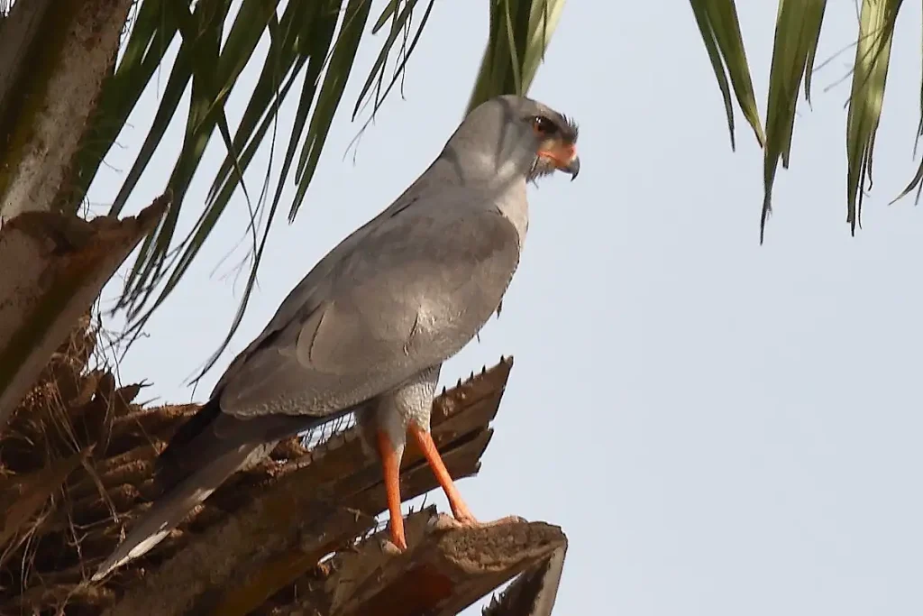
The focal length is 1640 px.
> How far is pixel [41, 57] away from the dark chanting goshawk at [374, 320] (metres)? Leave out the unit.
0.291
> What's the depth of the dark chanting goshawk at [374, 320] in this frame (metres)? Leave out the unit.
1.061
> camera to pixel [41, 57] distance pls
(Unit: metres) Leave out the unit.
0.869
